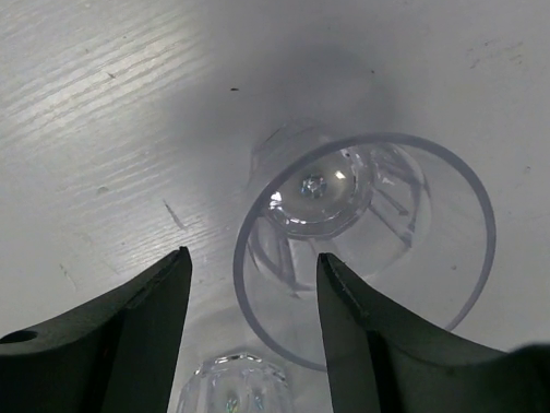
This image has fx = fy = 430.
- What distance is the point at 120,157 from the camera at?
A: 201mm
B: 322mm
- A: 201mm
- Report the depth value at the point at 154,291.
A: 51mm
B: 106mm
C: 447mm
D: 217mm
- B: 106mm
- Let me know the depth of the point at 291,246.
A: 492mm
B: 335mm
C: 229mm
- C: 229mm
- Estimate how far from the lens the point at 393,337 is.
A: 76mm
B: 26mm
C: 38mm
D: 54mm
- A: 76mm
- Please compare the point at 79,148 and the point at 115,294 and say which is nearer to the camera.
A: the point at 79,148
B: the point at 115,294
- B: the point at 115,294
- How far is the point at 13,162 from me, looking through this camera?
A: 341mm
B: 196mm
- B: 196mm
- How far is the point at 79,148 away from the point at 115,294?
A: 119mm
B: 57mm
C: 250mm
- A: 119mm
- What's the distance between the point at 154,291 and the point at 393,337?
A: 200mm
B: 133mm
C: 59mm
D: 89mm
- C: 59mm
